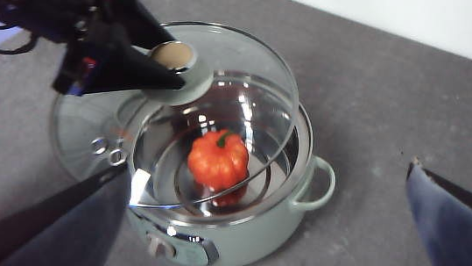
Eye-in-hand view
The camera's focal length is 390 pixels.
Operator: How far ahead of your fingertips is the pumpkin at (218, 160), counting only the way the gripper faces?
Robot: 12.8 inches
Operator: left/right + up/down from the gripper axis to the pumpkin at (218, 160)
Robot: left by 2.6 inches; down by 7.4 inches
